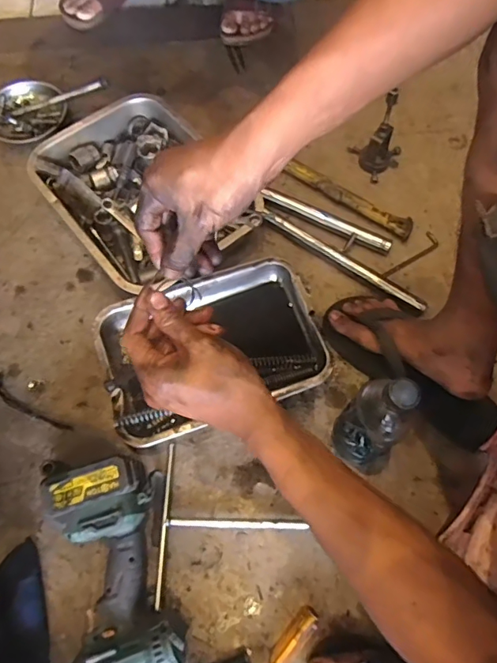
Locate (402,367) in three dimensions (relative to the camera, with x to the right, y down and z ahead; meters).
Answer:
(0.211, 0.049, 0.644)

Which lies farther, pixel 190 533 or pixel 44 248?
pixel 44 248

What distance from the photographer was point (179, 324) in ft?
1.208

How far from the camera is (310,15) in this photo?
1.053 metres

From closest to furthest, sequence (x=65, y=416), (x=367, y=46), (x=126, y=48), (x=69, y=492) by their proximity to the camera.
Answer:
(x=367, y=46) < (x=69, y=492) < (x=65, y=416) < (x=126, y=48)

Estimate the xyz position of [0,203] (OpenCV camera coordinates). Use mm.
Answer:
(-438, -227, 855)

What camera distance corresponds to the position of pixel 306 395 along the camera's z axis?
0.684m

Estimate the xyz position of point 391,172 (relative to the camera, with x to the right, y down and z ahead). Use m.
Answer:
(0.257, -0.285, 0.839)

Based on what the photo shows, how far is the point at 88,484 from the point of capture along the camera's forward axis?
1.896 feet

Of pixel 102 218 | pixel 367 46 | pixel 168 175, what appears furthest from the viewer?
pixel 102 218

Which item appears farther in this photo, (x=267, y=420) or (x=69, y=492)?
(x=69, y=492)

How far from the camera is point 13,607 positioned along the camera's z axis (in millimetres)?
575

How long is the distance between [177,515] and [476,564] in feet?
1.165

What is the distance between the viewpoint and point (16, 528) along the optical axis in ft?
2.074

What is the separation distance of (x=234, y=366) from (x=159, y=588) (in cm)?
39.2

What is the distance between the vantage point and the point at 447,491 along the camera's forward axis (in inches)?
24.70

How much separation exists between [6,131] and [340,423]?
2.678ft

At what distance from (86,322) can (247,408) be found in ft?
1.564

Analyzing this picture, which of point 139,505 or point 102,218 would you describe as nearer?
point 139,505

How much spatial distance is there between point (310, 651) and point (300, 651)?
14 mm

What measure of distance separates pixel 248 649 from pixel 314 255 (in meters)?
0.553

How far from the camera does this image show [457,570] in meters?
0.340

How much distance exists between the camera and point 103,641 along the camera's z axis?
20.89 inches
